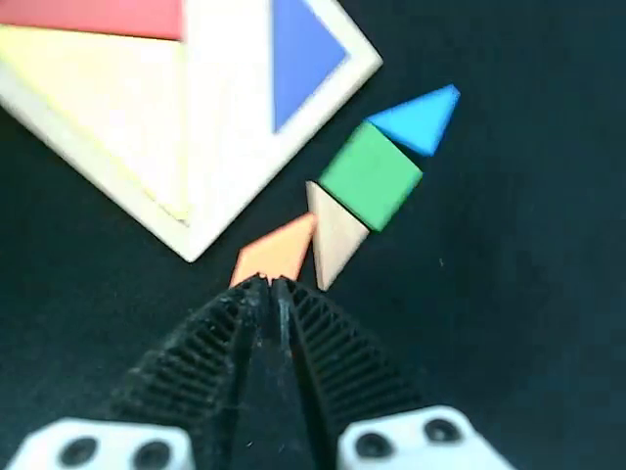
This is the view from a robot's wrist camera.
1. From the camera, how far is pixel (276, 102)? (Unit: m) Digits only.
0.193
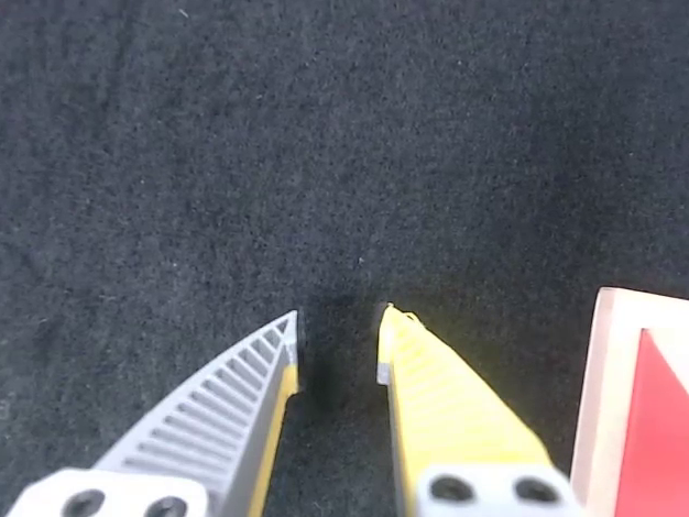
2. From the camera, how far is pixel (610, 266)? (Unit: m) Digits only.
0.156
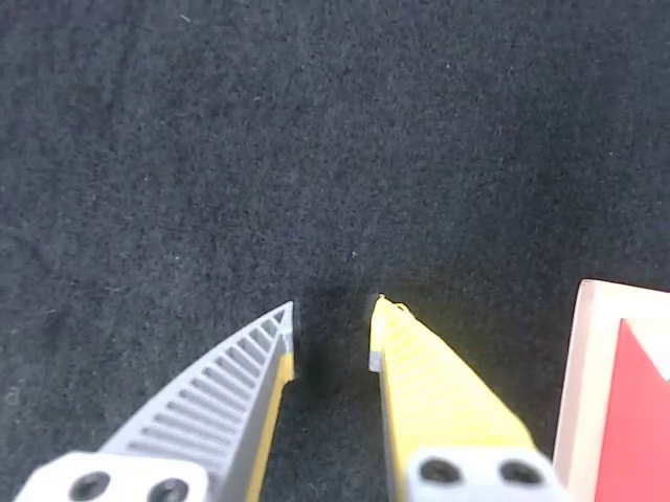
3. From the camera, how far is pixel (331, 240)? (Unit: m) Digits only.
0.144
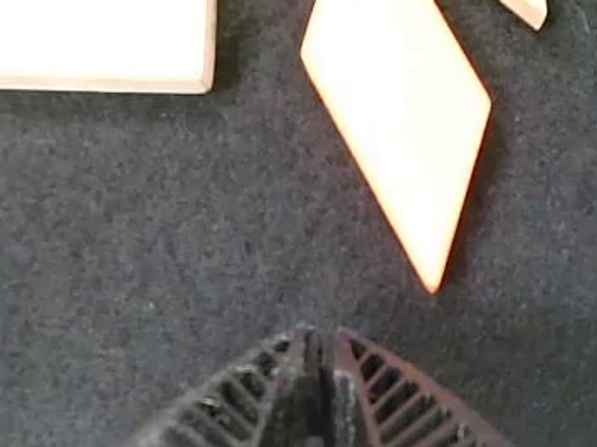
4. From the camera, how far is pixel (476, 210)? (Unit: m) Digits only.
0.136
